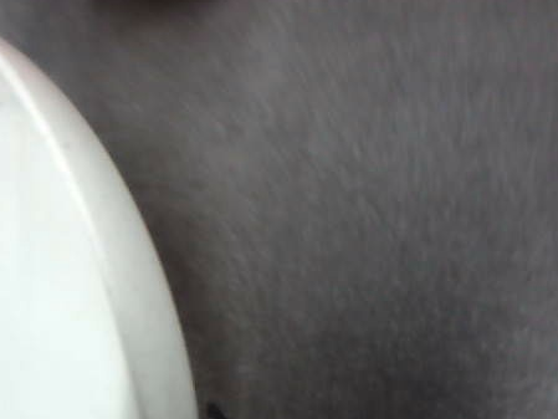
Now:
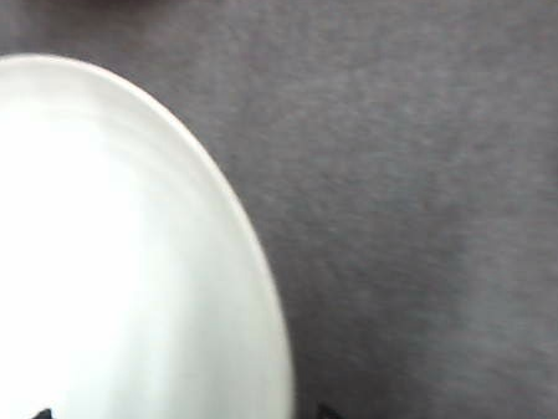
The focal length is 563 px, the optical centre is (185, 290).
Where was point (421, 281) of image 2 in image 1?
[456, 204]
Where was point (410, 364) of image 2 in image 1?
[448, 282]
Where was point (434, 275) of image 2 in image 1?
[467, 198]
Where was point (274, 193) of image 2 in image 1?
[317, 141]
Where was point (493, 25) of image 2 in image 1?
out of view
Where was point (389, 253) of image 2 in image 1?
[425, 182]
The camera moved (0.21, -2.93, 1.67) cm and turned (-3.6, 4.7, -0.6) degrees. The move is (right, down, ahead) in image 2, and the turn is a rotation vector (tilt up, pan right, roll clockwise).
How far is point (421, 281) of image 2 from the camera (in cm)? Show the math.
Same point in image 1: (456, 204)
Lens distortion: small
Corrected for the turn = (456, 204) rotated by (3.6, -4.7, 0.6) degrees = (405, 174)
Shift in y = 174 − 281 = -107 px
Pixels from centre = 174 − 290 = -116 px
Depth = (focal length × move down − pixels from centre × move ahead) ÷ shift = (563 × (-2.93) − (-116) × 1.67) ÷ (-107) = (-1649.59 − (-193.72)) ÷ (-107) = -1455.87 ÷ (-107) = 13.6 cm
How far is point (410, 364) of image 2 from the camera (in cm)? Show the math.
Same point in image 1: (448, 282)
Lens distortion: small
Corrected for the turn = (448, 282) rotated by (3.6, -4.7, 0.6) degrees = (395, 250)
Shift in y = 250 − 364 = -114 px
Pixels from centre = 250 − 290 = -40 px
Depth = (focal length × move down − pixels from centre × move ahead) ÷ shift = (563 × (-2.93) − (-40) × 1.67) ÷ (-114) = (-1649.59 − (-66.8)) ÷ (-114) = -1582.79 ÷ (-114) = 13.9 cm
